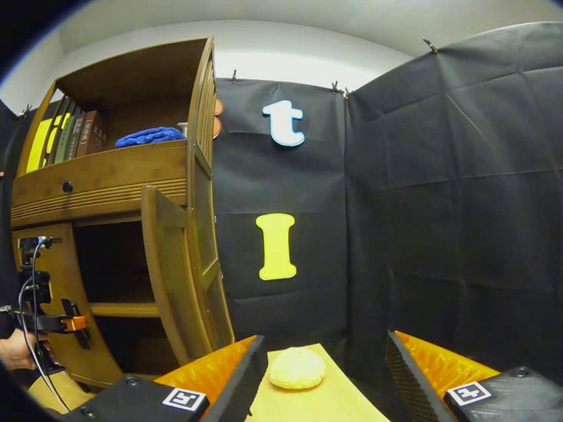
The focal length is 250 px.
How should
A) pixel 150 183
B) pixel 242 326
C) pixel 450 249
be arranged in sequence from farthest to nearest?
pixel 242 326 → pixel 450 249 → pixel 150 183

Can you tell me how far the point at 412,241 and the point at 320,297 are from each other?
1.620ft

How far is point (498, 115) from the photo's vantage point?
475 millimetres

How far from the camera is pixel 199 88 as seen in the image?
511 millimetres

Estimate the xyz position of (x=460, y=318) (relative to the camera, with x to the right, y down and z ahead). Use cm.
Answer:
(54.5, 37.9, 54.9)

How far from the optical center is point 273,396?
0.46 m

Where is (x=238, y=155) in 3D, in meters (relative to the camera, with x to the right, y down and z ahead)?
(-0.201, -0.283, 1.087)

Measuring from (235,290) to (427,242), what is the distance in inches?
29.79

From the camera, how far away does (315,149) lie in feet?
3.99

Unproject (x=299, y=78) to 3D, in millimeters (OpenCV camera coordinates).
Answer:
(72, -914, 1306)

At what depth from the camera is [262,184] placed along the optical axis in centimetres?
108.6

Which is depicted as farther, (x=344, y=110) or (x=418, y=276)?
(x=344, y=110)

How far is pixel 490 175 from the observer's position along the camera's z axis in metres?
0.52

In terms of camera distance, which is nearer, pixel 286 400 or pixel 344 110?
pixel 286 400

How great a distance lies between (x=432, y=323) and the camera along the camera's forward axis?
25.24 inches

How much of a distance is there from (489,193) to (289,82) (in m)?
1.21

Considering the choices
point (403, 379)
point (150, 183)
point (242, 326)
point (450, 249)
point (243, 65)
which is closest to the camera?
point (403, 379)

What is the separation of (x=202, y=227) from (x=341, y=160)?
0.91 m

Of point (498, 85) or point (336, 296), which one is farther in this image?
point (336, 296)

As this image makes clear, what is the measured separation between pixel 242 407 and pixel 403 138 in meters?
1.06

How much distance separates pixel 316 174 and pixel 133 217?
0.91 m

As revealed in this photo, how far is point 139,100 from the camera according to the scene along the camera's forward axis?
77.9 centimetres

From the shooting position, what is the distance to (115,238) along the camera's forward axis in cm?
76.9
